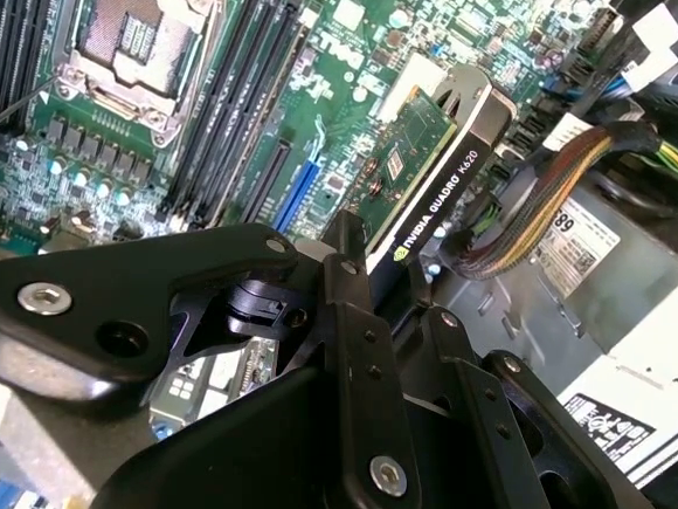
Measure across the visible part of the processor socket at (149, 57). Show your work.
Real size: about 6.9 cm
Edges: (72, 34), (200, 73)
Apparent size = sqrt((200 - 72)^2 + (73 - 34)^2) = 134 px
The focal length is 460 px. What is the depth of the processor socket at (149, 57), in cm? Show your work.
Distance from the camera = focal length * real size / apparent size = 460 * 6.9 / 134 = 23.7 cm
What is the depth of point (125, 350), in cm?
6.8
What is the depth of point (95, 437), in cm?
6.1
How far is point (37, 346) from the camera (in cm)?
5.9
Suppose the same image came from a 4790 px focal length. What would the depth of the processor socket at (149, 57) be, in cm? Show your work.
Distance from the camera = focal length * real size / apparent size = 4790 * 6.9 / 134 = 246.6 cm
